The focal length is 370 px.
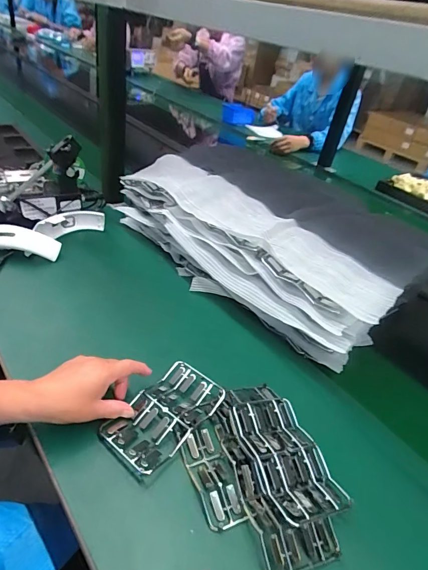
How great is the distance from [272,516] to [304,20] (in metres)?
0.58

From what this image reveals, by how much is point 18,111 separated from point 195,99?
2.652 ft

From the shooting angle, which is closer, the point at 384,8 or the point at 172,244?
the point at 384,8

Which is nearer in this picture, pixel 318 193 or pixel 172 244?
pixel 172 244

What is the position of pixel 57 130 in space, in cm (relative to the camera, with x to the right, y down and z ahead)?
(-49.5, -49.1, 116.1)

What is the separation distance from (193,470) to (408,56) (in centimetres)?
53.7

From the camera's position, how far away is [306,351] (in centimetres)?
60.7

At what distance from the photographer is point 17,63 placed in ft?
7.38

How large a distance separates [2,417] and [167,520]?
8.22 inches

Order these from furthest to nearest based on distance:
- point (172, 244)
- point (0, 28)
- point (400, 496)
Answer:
point (0, 28)
point (172, 244)
point (400, 496)

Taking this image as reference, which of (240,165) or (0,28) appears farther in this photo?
(0,28)

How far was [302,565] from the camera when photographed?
36.5 centimetres

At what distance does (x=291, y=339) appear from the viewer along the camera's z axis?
2.040 feet

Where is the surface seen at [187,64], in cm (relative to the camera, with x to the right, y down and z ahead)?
(-12.8, -106.7, 179.3)

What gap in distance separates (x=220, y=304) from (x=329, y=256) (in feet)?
0.70

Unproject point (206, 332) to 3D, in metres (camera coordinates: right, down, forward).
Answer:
(-0.013, 0.086, 0.655)

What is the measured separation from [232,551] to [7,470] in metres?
0.82

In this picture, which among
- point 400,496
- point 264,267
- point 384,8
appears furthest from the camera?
point 264,267

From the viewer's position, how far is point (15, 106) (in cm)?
125.7

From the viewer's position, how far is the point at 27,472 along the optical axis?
916 millimetres

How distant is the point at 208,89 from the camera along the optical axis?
2047mm

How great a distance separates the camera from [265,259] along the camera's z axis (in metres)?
0.60

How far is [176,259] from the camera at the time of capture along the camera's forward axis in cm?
76.4
